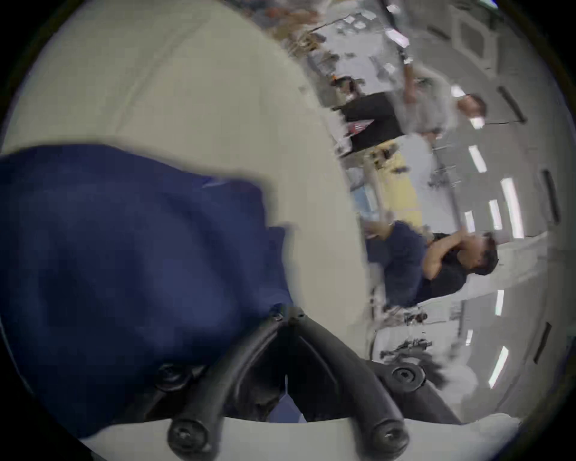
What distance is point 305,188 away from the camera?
281 mm

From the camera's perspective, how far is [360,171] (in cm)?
273.1

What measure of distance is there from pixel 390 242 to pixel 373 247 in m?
0.096

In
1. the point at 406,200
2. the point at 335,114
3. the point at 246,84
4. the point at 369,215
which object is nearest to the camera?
the point at 246,84

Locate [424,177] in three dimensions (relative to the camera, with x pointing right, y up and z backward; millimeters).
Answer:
(4209, 1663, -3967)

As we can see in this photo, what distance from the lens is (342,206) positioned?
0.438 metres

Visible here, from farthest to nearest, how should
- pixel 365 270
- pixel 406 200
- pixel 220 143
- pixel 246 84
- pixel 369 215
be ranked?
pixel 406 200, pixel 369 215, pixel 365 270, pixel 246 84, pixel 220 143

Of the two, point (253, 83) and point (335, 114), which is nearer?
point (253, 83)

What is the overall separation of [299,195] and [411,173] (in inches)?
218.88

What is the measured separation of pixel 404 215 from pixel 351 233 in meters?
4.522

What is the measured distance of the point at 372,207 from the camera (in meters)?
2.203

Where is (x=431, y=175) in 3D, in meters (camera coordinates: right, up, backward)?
(4.472, 1.746, -3.903)

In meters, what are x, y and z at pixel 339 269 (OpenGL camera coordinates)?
(0.105, -0.078, -0.336)

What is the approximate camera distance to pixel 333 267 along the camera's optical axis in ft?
1.033

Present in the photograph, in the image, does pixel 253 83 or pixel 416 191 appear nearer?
pixel 253 83

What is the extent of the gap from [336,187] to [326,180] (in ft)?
0.217

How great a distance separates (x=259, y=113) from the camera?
0.212 meters

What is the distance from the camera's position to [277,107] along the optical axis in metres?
0.262

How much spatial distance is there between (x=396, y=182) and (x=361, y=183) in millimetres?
2208

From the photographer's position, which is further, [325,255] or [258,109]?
[325,255]

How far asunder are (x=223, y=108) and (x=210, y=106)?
0.019 metres

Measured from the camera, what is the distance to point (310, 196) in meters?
0.293

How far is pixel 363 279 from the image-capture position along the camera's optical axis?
1.617 feet
